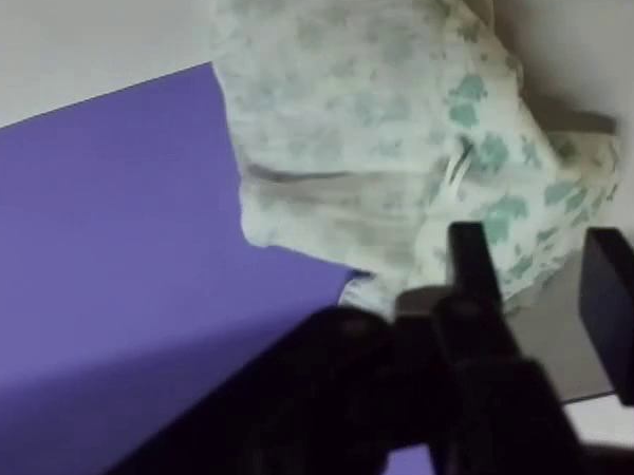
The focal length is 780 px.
[request] What is the depth value of the surface at x=605, y=211 in inches?
[reply] 15.5
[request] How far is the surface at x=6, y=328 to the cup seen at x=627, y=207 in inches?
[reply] Not in view
[request] At which pixel can you see a purple sheet, and how far away, in inches?
[reply] x=57, y=262, 16.5 inches
[request] Point to a white cloth, then give the depth in inches.
[reply] x=353, y=60, 14.3 inches
